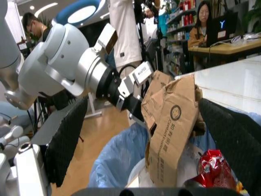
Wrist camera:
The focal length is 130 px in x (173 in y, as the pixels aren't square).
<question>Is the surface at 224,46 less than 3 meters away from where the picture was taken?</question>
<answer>yes</answer>
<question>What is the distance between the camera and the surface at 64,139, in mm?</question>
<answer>81</answer>
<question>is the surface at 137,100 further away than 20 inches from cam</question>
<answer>no</answer>
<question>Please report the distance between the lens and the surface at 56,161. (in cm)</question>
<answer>7</answer>
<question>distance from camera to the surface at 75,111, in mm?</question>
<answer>96</answer>
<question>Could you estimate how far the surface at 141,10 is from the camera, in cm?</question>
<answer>142</answer>
